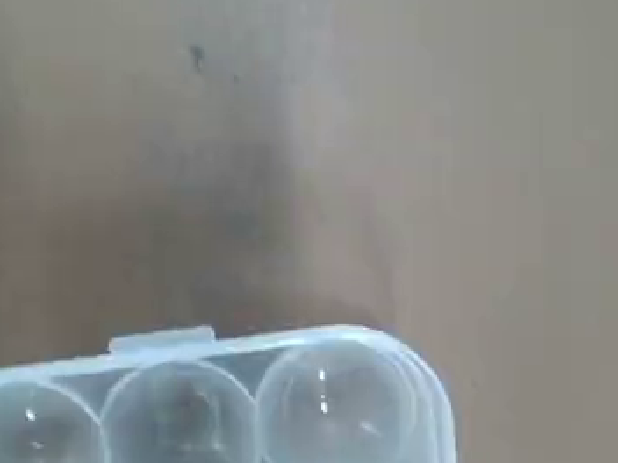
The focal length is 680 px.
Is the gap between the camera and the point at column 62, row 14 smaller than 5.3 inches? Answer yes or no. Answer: No.
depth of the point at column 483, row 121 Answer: Around 231 millimeters.
